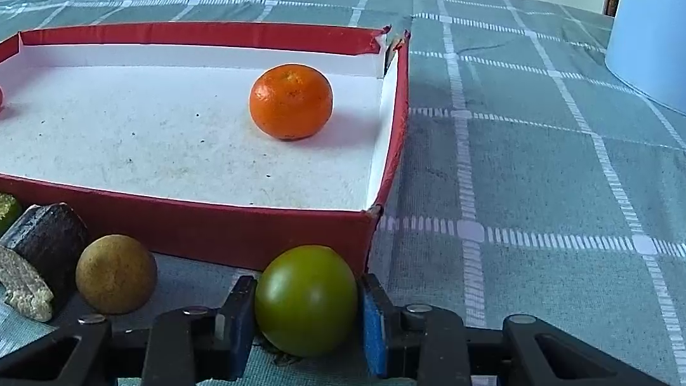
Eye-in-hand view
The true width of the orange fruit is 4.4 cm.
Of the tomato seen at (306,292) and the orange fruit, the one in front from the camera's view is the tomato.
